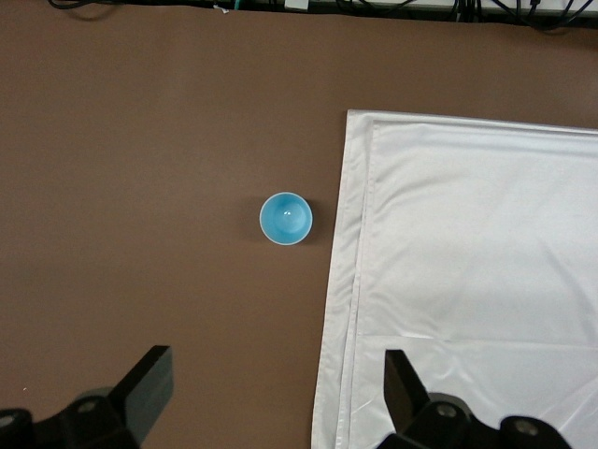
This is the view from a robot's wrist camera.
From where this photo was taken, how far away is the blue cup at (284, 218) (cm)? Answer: About 60.8 cm
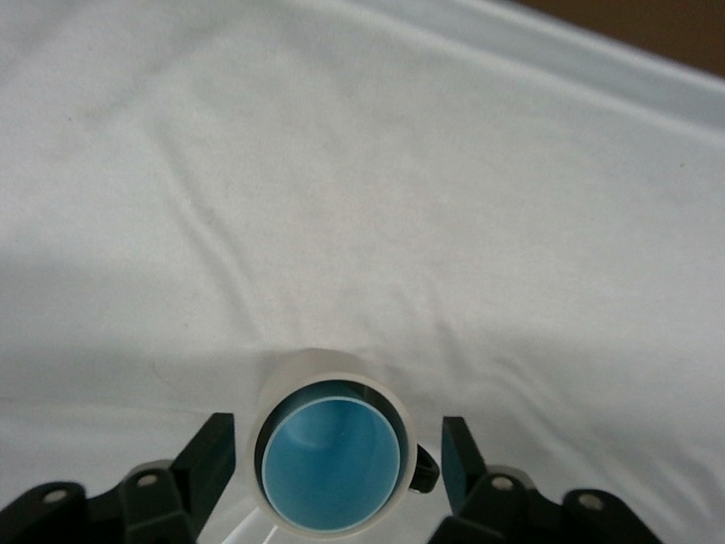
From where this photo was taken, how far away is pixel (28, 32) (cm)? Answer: About 27.4 cm
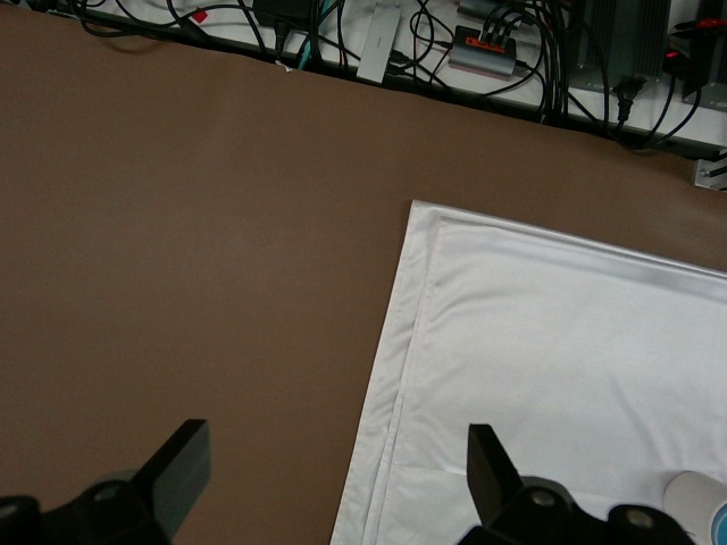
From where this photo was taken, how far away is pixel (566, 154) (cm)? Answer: About 64.9 cm
